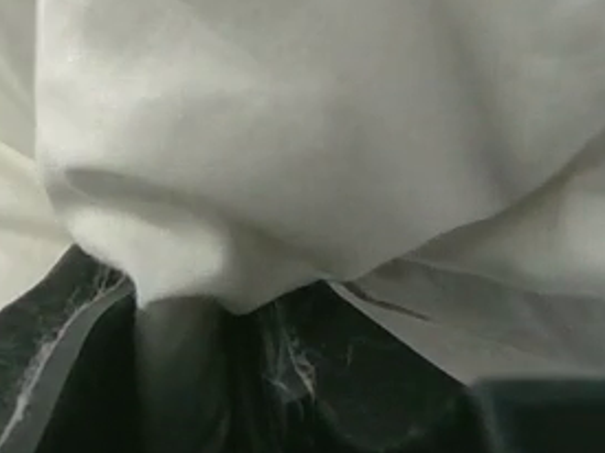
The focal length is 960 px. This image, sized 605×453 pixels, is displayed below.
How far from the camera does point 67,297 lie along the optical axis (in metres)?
0.102

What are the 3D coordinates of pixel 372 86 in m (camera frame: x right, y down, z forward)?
(0.008, -0.016, 0.111)

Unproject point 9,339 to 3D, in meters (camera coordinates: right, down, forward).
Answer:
(-0.028, 0.011, 0.090)

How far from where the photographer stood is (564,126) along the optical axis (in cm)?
11.5

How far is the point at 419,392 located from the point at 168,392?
37mm

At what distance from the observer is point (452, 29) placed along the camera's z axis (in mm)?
112

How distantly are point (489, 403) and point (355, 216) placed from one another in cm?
7.9

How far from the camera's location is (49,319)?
96 millimetres

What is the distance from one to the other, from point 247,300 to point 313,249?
14mm

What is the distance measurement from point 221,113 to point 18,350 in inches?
1.49

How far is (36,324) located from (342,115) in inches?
1.65

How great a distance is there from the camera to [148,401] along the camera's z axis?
0.106 meters

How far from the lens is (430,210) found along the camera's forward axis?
0.379 feet

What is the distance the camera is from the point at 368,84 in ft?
0.363

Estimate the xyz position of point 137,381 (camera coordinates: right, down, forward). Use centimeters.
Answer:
(-1.8, 1.6, 10.1)

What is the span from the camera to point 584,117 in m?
0.115

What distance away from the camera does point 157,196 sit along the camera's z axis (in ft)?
0.364
